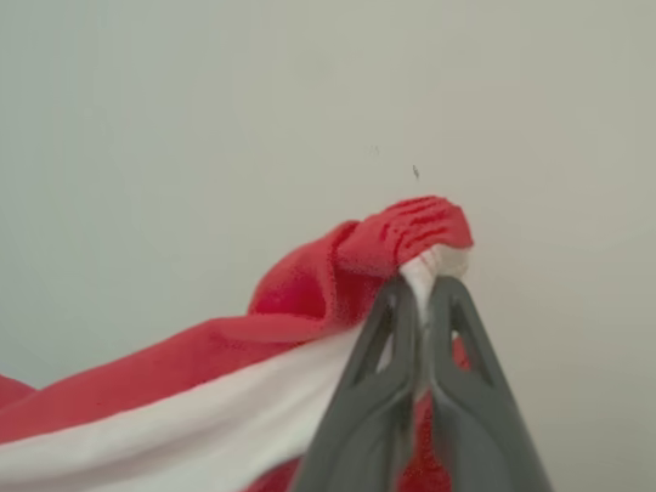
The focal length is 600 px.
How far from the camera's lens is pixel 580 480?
1.321ft

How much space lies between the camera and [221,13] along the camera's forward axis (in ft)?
1.438

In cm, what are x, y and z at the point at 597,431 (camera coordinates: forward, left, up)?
(37.6, -17.9, -12.6)

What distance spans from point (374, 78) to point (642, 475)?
316mm

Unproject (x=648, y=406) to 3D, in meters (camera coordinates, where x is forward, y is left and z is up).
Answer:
(0.343, -0.198, -0.101)

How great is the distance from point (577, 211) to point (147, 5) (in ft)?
1.154

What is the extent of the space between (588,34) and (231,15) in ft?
0.845

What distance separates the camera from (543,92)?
306 mm

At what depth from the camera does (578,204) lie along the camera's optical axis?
320 mm

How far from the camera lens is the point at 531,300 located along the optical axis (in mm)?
368

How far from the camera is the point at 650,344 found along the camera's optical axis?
325 millimetres

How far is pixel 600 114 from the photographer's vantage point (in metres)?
0.290

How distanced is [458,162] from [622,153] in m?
0.103

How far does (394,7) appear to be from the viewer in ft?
1.144

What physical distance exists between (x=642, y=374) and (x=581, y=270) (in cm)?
7.6

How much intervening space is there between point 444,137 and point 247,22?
16.9 centimetres

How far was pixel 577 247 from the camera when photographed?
1.084 feet

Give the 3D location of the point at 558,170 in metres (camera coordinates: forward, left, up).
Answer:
(0.320, -0.130, 0.043)
